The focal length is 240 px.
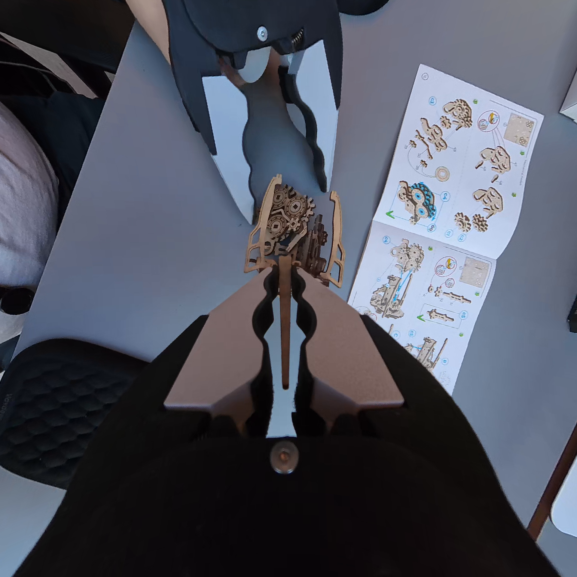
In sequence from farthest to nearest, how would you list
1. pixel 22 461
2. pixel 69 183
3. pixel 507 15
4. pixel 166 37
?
1. pixel 69 183
2. pixel 507 15
3. pixel 22 461
4. pixel 166 37

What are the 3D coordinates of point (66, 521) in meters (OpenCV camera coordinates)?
(-0.041, 0.043, 0.045)

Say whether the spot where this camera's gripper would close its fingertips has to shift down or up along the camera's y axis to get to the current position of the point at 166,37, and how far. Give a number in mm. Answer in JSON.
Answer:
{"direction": "up", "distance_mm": 143}

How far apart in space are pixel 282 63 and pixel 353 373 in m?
0.211

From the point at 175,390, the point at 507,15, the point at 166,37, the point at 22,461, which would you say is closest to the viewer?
the point at 175,390

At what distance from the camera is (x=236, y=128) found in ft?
0.522

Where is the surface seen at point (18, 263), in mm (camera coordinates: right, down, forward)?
(-295, -27, 264)

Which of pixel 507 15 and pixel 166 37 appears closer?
pixel 166 37

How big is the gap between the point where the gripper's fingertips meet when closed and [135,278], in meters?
0.156

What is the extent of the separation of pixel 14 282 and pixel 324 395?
372 mm

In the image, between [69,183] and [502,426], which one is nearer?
[502,426]

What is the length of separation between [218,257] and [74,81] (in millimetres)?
722

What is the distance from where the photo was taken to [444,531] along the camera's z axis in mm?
41

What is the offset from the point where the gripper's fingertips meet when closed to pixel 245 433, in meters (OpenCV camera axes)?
(-0.041, 0.156, 0.086)

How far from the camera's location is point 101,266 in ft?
0.719

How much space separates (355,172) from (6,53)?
22.73 inches

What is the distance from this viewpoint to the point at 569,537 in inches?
11.53

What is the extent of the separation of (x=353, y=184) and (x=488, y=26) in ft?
0.654

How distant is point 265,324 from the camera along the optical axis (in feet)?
0.343

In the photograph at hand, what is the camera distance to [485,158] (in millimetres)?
241

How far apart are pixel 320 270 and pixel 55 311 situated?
0.239 m

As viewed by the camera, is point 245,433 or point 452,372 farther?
point 452,372

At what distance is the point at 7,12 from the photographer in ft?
0.939

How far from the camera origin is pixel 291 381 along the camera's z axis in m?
0.246

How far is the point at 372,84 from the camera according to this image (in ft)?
0.747

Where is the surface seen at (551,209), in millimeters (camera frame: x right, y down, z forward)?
(276, -83, 255)

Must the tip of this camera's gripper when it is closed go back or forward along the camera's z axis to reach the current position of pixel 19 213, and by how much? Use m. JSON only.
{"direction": "forward", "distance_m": 0.104}
